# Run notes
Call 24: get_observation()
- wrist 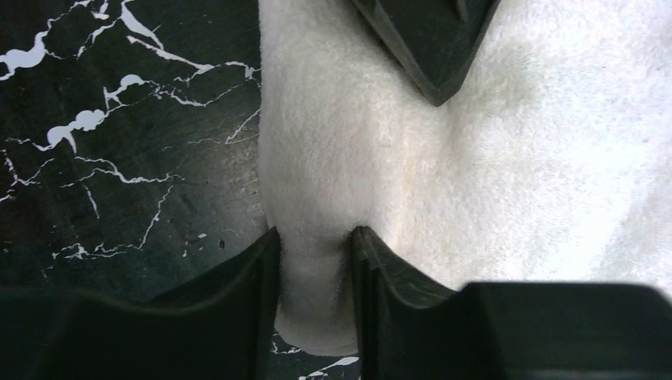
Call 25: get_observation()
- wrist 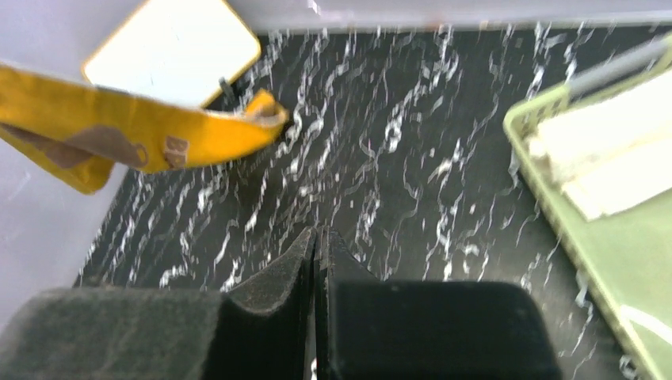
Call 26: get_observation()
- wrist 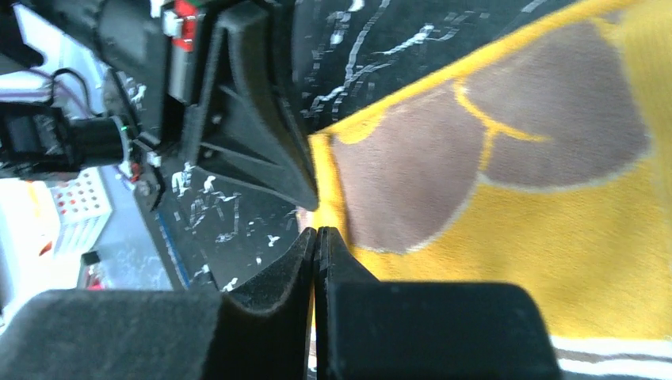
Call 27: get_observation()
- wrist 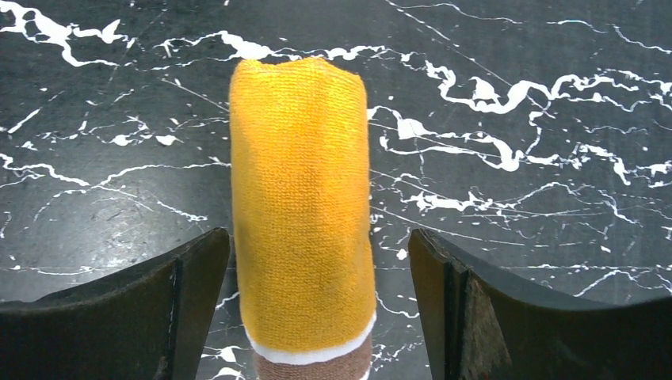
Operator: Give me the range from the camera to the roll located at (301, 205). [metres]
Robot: 0.127 meters
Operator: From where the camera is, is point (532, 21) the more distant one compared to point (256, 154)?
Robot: Yes
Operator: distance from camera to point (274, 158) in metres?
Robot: 0.124 meters
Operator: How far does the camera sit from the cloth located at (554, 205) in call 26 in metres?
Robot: 0.133 meters
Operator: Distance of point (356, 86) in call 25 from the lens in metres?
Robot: 0.534 meters
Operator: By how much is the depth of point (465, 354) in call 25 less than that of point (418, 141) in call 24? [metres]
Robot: 0.111 meters
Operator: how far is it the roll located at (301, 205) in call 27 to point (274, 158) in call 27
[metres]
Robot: 0.020 meters
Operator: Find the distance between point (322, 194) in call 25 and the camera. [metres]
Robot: 0.498 meters
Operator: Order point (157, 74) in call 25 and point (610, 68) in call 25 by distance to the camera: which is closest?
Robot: Point (610, 68) in call 25
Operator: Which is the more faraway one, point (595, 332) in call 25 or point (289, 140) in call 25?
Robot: Point (289, 140) in call 25
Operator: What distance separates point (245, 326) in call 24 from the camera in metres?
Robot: 0.084 meters
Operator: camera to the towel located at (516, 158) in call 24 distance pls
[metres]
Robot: 0.140 meters
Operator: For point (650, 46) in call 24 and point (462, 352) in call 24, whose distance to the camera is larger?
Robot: Point (650, 46) in call 24
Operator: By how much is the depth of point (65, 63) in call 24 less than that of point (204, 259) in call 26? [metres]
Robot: 0.244 meters
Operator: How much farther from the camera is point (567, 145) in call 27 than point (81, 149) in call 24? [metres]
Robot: 0.094 meters
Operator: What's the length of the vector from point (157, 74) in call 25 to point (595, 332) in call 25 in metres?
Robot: 0.751 meters
